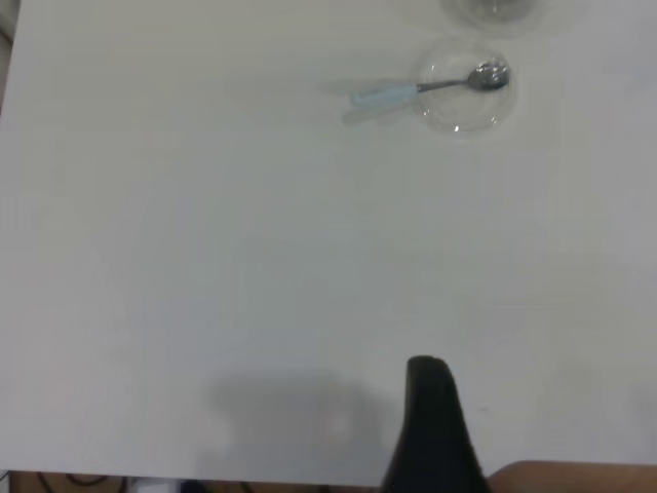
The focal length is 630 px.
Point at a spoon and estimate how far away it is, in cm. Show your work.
Location: (491, 76)
Endpoints: (358, 107), (510, 71)
Size in pixels = sqrt((510 - 358)^2 + (107 - 71)^2) = 156 px
True size ≈ 13.3 cm
Distance = focal length * true size / size in pixels = 630 * 13.3 / 156 = 53.7 cm
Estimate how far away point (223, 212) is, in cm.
52.1
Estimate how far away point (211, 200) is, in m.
0.524
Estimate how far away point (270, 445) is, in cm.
48.1
